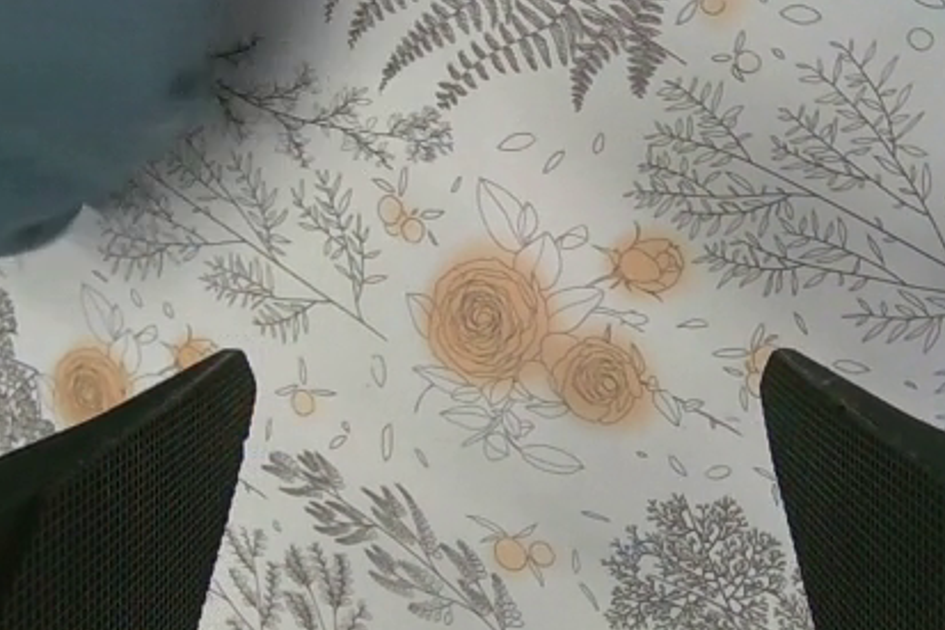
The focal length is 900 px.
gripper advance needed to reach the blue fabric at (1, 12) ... 9.8cm.
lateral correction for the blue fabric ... Left 12.1cm.
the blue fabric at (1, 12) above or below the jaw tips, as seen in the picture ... Above.
